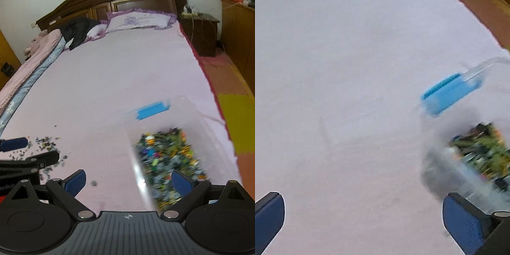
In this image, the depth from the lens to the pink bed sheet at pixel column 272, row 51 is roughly 676 mm.
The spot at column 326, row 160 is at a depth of 489 mm.
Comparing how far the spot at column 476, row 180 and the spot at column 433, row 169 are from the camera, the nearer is the spot at column 476, row 180.
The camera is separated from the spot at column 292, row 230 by 414 mm.
